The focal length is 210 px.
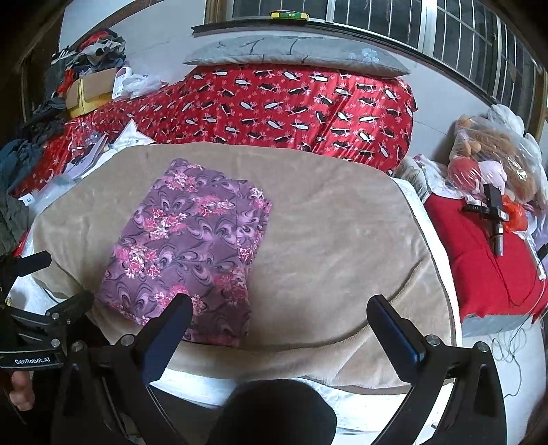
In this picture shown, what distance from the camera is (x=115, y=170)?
0.450m

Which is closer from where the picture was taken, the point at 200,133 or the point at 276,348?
the point at 276,348

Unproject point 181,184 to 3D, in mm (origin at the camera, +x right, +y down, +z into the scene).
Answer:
(-176, -90, 349)

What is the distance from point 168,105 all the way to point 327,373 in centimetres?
85.6

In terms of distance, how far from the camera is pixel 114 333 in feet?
0.684

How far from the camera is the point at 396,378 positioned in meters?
0.188

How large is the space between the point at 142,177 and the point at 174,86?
0.421 meters

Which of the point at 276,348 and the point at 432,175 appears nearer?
the point at 276,348

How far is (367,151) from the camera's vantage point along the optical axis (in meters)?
0.593

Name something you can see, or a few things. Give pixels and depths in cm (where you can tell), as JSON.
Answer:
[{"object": "grey pillow", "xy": [295, 55], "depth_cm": 42.1}, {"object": "red cushion", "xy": [480, 260]}, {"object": "red patterned quilt", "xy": [291, 103], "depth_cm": 54.1}]

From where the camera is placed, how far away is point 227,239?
0.926ft

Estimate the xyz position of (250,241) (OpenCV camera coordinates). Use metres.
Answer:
(-0.038, 0.011, 0.295)

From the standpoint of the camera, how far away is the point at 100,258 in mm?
265

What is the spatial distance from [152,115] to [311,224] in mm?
733

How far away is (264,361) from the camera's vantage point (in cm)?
20.2

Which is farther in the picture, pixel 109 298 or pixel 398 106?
pixel 398 106

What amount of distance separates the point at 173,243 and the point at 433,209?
2.330ft

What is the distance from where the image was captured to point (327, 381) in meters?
0.189
